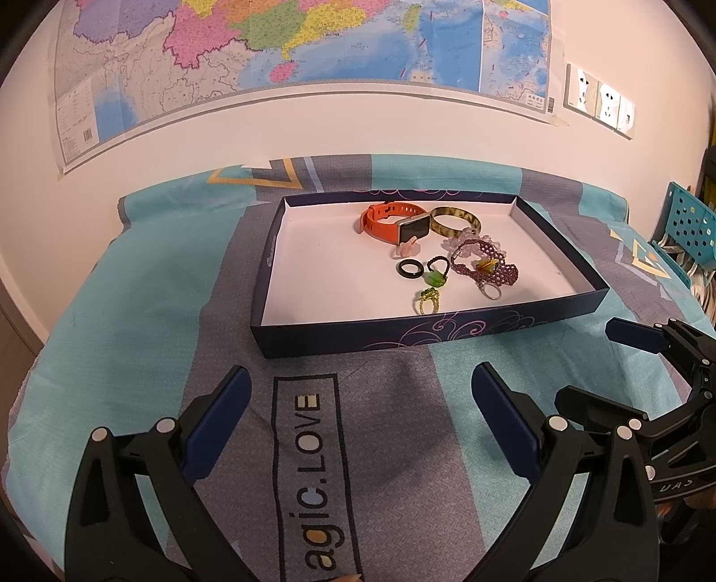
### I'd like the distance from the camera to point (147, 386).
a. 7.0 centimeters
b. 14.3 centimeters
b

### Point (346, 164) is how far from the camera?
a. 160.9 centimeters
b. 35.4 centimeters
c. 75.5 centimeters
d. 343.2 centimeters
b

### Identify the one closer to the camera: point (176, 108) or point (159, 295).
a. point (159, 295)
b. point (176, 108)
a

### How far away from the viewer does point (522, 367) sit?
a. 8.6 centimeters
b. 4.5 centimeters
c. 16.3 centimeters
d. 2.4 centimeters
c

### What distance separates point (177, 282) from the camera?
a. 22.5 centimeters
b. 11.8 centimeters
a

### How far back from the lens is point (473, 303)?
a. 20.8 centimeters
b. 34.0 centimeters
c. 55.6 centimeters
a

